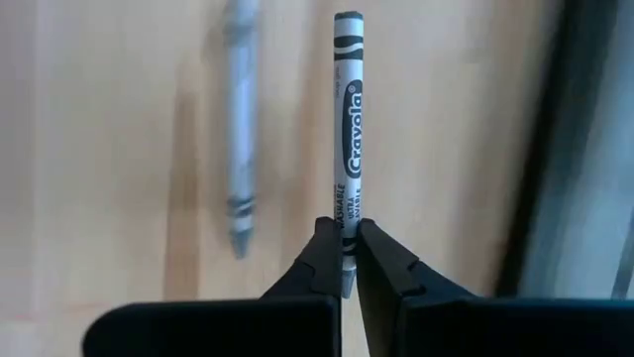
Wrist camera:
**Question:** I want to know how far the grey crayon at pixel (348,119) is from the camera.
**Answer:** 8.9 centimeters

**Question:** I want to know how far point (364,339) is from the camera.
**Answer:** 14.3 centimeters

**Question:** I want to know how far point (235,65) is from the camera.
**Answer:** 11.4 centimeters

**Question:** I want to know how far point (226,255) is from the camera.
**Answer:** 12.7 centimeters

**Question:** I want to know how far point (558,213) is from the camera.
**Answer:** 13.4 centimeters

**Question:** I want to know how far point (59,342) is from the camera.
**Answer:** 12.1 centimeters

